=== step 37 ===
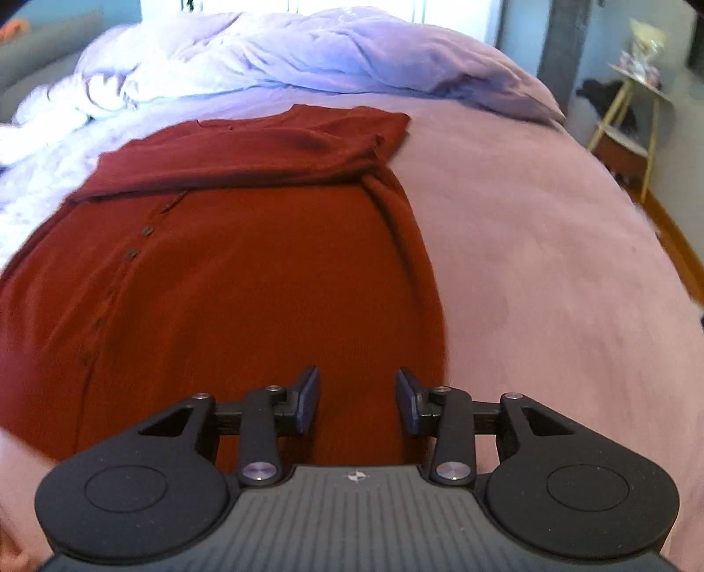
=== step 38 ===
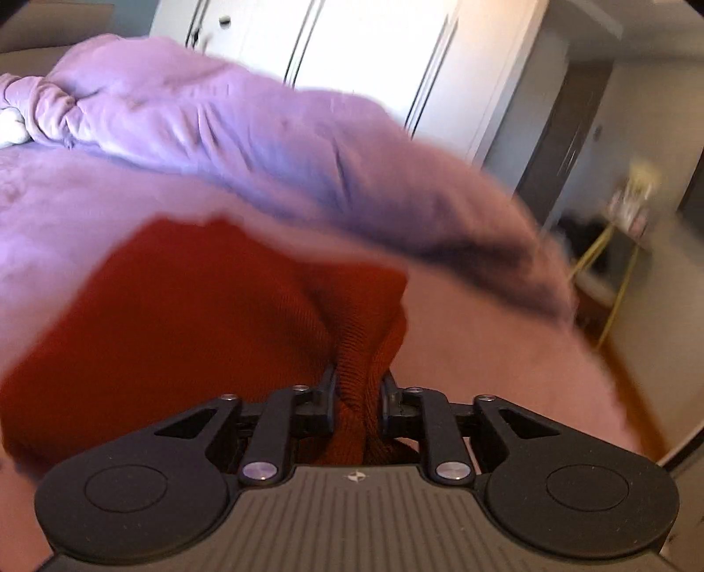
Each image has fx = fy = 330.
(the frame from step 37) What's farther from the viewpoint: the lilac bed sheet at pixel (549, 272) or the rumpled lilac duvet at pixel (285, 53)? the rumpled lilac duvet
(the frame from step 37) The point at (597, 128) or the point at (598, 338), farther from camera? the point at (597, 128)
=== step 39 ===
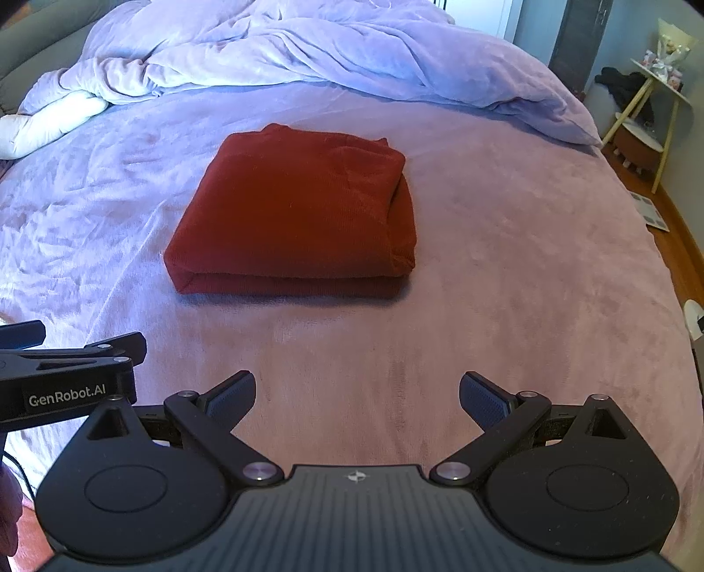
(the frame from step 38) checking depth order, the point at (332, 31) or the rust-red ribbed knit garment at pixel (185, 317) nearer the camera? the rust-red ribbed knit garment at pixel (185, 317)
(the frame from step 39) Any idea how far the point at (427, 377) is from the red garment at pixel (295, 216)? approx. 17.4 cm
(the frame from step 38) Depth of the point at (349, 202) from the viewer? approx. 41.3 cm
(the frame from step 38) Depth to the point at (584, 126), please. approx. 213.6 cm
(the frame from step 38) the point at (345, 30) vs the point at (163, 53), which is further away the point at (345, 30)
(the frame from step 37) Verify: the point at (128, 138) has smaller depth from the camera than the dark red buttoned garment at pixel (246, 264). no
